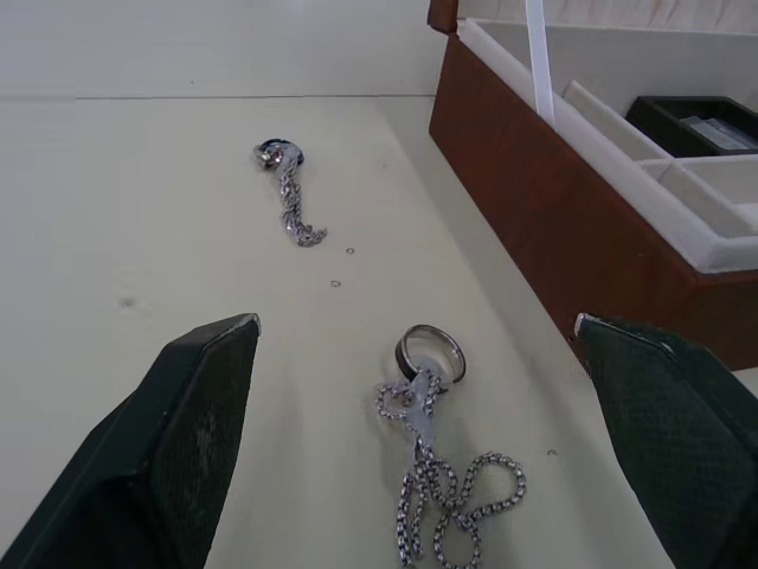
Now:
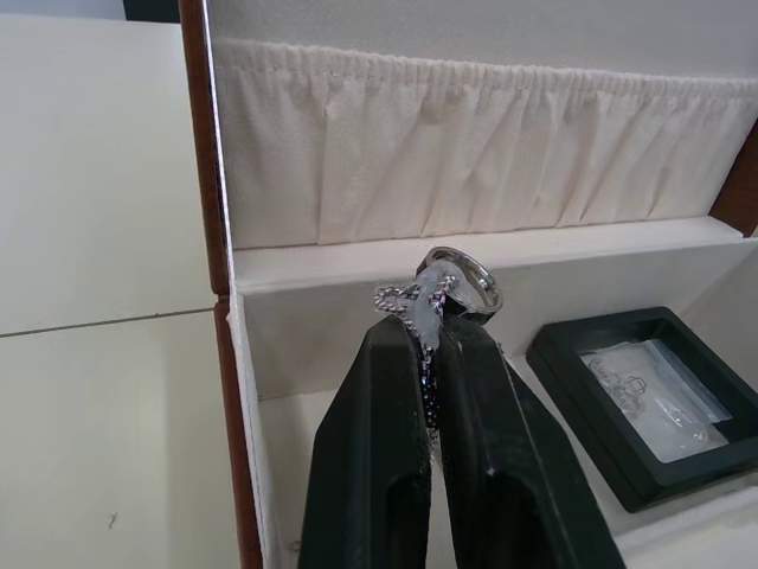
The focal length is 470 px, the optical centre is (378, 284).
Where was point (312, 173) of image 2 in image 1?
out of view
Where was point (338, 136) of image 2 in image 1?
out of view
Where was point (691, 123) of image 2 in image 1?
out of view
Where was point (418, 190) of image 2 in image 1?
out of view
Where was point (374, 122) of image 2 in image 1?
out of view
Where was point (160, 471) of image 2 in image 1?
[388, 154]
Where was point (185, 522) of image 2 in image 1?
[414, 170]
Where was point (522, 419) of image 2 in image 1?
on the gripper
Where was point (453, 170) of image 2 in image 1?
out of view
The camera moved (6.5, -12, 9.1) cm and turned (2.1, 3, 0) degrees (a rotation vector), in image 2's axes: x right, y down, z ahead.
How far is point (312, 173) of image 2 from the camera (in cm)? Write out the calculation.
Same point in image 1: out of view, so can't triangulate
Depth by eye ≈ 14.3 cm
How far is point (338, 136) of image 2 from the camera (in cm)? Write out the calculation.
Same point in image 1: out of view, so can't triangulate
Depth by eye ≈ 14.0 cm
